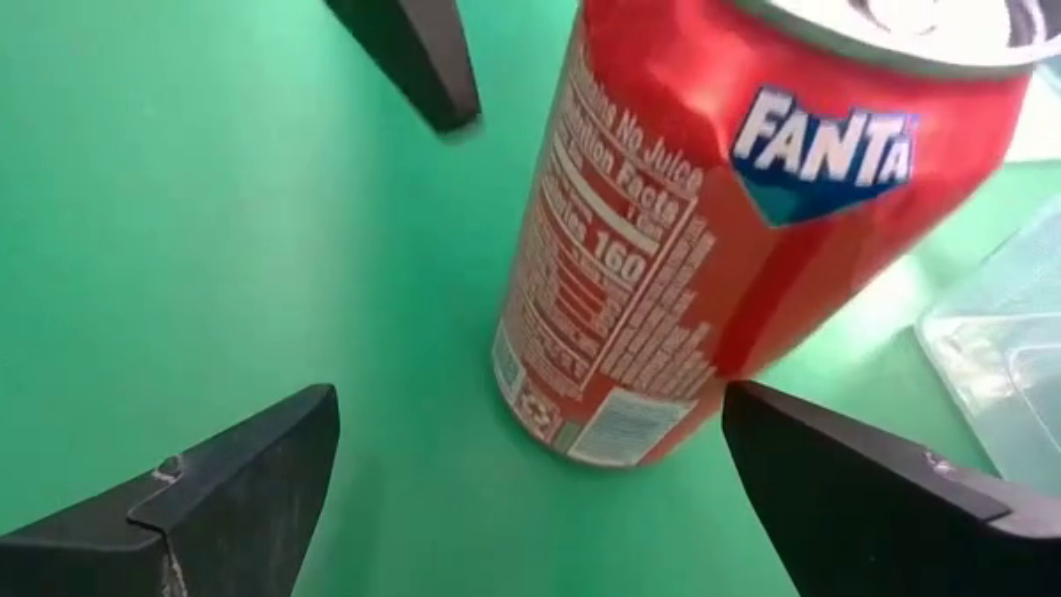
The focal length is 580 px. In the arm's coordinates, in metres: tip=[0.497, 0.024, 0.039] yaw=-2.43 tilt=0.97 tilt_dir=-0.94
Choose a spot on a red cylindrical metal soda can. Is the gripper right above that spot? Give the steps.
Red cylindrical metal soda can: pixel (780, 130)
Spot straight below the gripper: (509, 500)
Gap right in the picture ~ 0.018 m
Gap up in the picture ~ 0.011 m
Picture right, in the arm's axes = (cos(yaw), sin(yaw)) = (cos(-2.43), sin(-2.43)) = (-0.757, -0.653)
Picture up, in the arm's axes = (-sin(yaw), cos(yaw)) = (0.653, -0.757)
Move = gap right * picture right + gap up * picture up = 0.018 * (-0.757, -0.653) + 0.011 * (0.653, -0.757) = (-0.006, -0.020) m
Target = tip + move = (0.497, 0.024) + (-0.006, -0.020) = (0.491, 0.004) m
Distance to move = sqrt((-0.006)**2 + (-0.020)**2) = 0.021 m
Lined up (within 0.02 m)? 0.021 >= 0.02, so no
